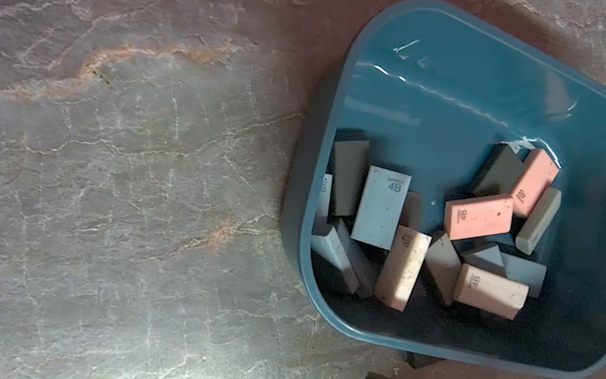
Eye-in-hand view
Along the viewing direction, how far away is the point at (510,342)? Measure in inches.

11.0 in.

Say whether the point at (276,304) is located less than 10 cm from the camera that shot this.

No.

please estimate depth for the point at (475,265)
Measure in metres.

0.298 m.

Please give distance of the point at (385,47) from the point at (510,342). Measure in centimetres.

20.0 cm.

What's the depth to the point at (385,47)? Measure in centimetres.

24.3 cm.

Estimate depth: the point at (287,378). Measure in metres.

0.261 m.

